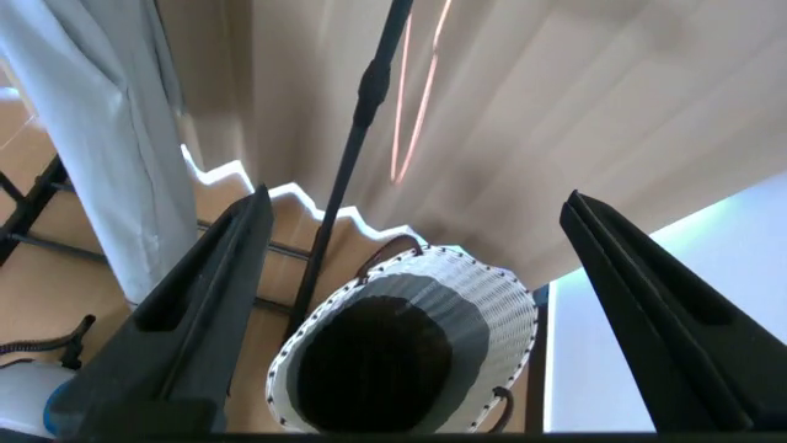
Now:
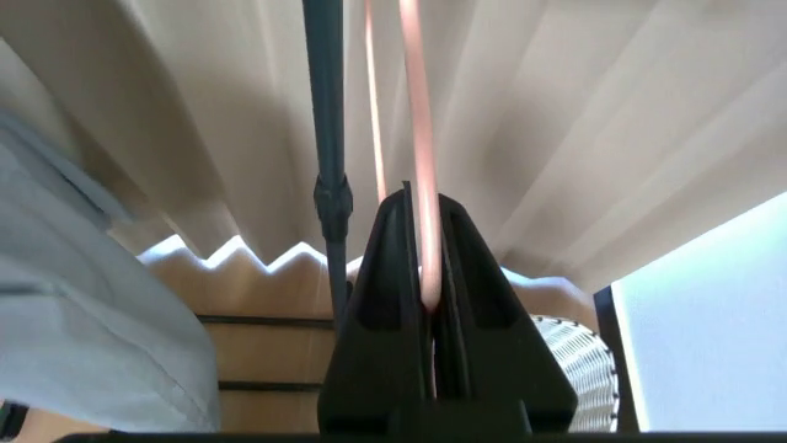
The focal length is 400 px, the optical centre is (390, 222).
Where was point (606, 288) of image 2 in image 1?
[545, 287]
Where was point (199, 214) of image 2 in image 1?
[215, 125]
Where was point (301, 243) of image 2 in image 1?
[293, 183]
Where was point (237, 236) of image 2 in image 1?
[238, 161]
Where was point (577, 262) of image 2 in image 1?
[524, 259]
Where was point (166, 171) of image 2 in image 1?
[204, 73]
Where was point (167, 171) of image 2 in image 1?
[205, 73]
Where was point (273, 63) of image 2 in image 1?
out of view
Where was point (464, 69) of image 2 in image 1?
[476, 47]
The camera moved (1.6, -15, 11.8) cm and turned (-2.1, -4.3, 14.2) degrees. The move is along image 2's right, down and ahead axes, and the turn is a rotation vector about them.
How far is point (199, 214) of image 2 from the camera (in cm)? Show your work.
Match in image 1: (215, 125)
Lens distortion: small
Corrected for the turn = (215, 125) rotated by (2.1, 4.3, -14.2) degrees = (229, 154)
Disparity in y = 154 - 214 = -60 px
Pixels from centre = 154 - 222 = -68 px
Depth = (focal length * move down - pixels from centre * move ahead) / disparity = (400 * (-15) - (-68) * 11.8) / (-60) = (-6000 - (-802.4)) / (-60) = -5197.6 / (-60) = 86.6 cm
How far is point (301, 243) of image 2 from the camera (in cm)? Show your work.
Match in image 1: (293, 183)
Lens distortion: small
Corrected for the turn = (293, 183) rotated by (2.1, 4.3, -14.2) degrees = (315, 190)
Disparity in y = 190 - 243 = -53 px
Pixels from centre = 190 - 222 = -32 px
Depth = (focal length * move down - pixels from centre * move ahead) / disparity = (400 * (-15) - (-32) * 11.8) / (-53) = (-6000 - (-377.6)) / (-53) = -5622.4 / (-53) = 106.1 cm
